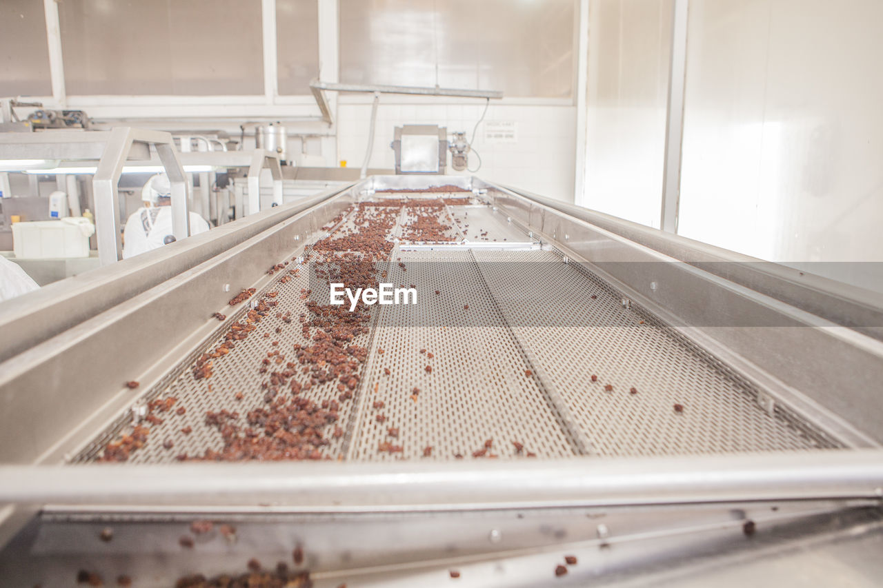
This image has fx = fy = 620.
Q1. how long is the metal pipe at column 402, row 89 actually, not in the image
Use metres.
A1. I'd say 1.409 metres.

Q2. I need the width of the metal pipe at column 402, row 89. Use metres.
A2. 0.054 metres

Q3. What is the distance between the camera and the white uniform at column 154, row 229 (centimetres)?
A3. Its depth is about 354.4 centimetres.

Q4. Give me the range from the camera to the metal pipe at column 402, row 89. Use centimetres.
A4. 459.4 centimetres.

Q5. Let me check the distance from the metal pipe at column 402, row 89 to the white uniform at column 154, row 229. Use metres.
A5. Just about 2.061 metres.

